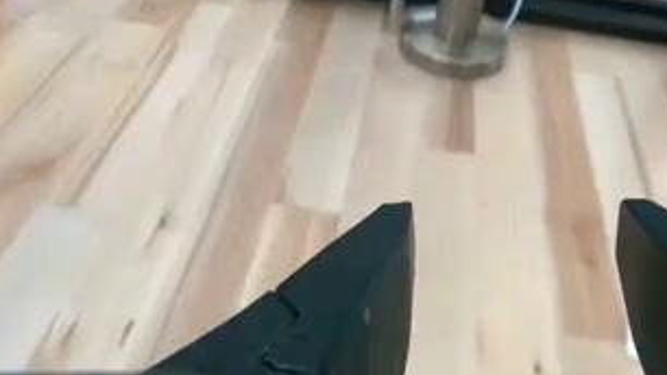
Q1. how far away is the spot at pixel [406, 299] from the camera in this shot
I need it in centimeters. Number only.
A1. 9.6

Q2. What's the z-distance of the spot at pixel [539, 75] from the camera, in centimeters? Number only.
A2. 60.1

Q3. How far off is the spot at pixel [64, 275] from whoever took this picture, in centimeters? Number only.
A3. 41.5

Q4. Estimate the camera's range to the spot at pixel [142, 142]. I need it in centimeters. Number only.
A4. 50.0

